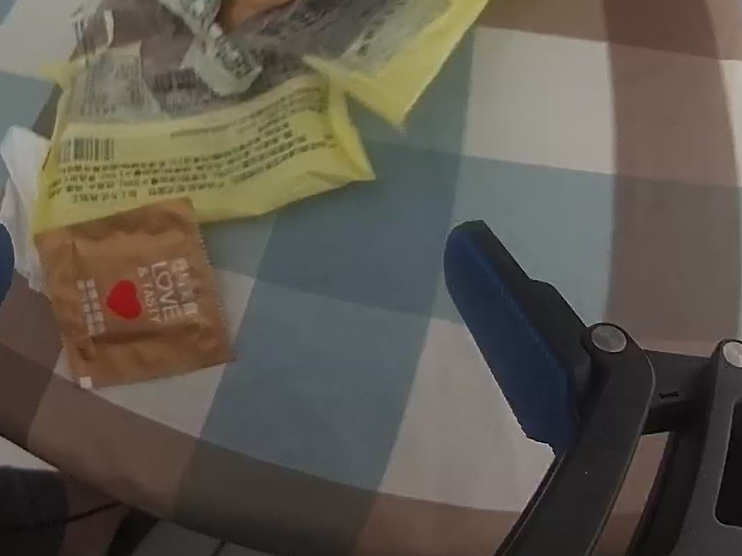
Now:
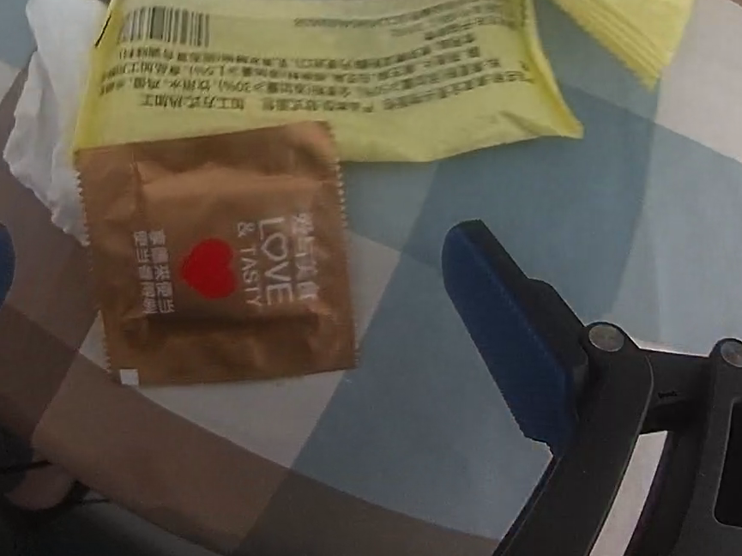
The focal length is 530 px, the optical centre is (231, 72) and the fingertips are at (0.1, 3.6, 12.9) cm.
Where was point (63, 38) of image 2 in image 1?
[24, 166]
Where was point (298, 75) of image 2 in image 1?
[171, 170]
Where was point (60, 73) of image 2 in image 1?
[25, 189]
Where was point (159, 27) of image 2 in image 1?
[81, 151]
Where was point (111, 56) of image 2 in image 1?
[53, 173]
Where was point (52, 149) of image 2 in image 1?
[24, 238]
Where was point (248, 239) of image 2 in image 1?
[146, 278]
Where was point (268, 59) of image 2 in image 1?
[152, 162]
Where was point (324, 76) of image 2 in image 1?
[190, 168]
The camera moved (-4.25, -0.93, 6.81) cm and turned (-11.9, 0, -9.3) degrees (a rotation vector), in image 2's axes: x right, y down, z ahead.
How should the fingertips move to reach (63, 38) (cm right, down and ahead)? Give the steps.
In image 1: (24, 166)
Lens distortion: too large to triangulate
Depth by eye ≈ 14.9 cm
Right of the camera ≈ -4.9 cm
Down from the camera ≈ -1.0 cm
Offset = (right, down, depth) − fingertips = (-4.9, -1.0, 14.9) − (0.1, 3.6, 12.9) = (-5.0, -4.6, 2.0) cm
Between the fingers? no
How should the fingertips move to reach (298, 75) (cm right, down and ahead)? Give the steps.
In image 1: (171, 170)
Lens distortion: small
Without the rotation = (171, 170) rotated by (11.9, 0, 9.3) degrees = (166, 49)
Shift in x = 166 − 298 = -132 px
Pixels from centre = 166 − 231 = -65 px
Depth = (focal length × move right − pixels from centre × move ahead) ÷ shift = (530 × (-4.25) − (-65) × 6.81) ÷ (-132) = (-2252.5 − (-442.65)) ÷ (-132) = -1809.85 ÷ (-132) = 13.7 cm
Right of the camera = (x − centre x) × depth ÷ focal length = (298 − 231) × 13.7 ÷ 530 = 1.7 cm
Down from the camera = (y − centre y) × depth ÷ focal length = (75 − 72) × 13.7 ÷ 530 = 0.1 cm
Offset = (right, down, depth) − fingertips = (1.7, 0.1, 13.7) − (0.1, 3.6, 12.9) = (1.6, -3.5, 0.8) cm
Between the fingers? no
